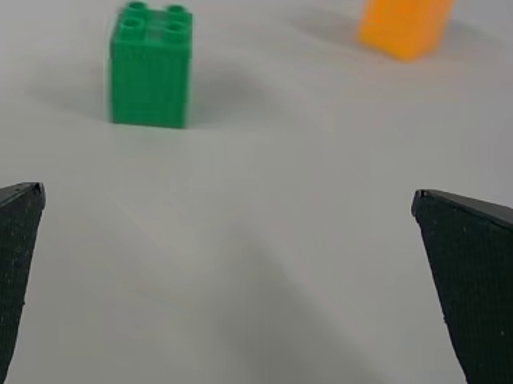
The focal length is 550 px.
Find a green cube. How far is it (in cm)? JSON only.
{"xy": [152, 64], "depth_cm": 20.4}
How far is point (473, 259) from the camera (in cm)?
8.3
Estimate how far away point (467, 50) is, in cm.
27.9
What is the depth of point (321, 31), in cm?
28.8
